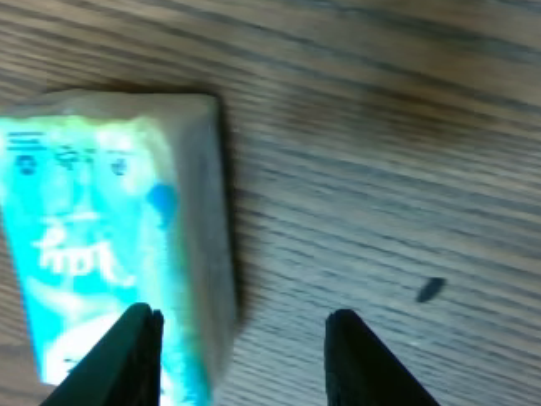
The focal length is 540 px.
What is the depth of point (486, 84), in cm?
11.2
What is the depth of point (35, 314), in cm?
13.3
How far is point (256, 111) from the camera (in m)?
0.128
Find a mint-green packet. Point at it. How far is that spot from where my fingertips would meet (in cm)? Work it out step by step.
Where the fingertips would meet: pixel (254, 335), depth ≈ 9.5 cm
Mint-green packet: pixel (102, 157), depth ≈ 11.4 cm
Ahead = object depth - fingertip depth = 11.4 - 9.5 = 1.9 cm
Right of the fingertips ≈ -3.2 cm
Down from the fingertips ≈ -3.0 cm
Straight-line distance = √(ahead² + right² + down²) = √(1.9² + (-3.2)² + (-3.0)²) = 4.8 cm
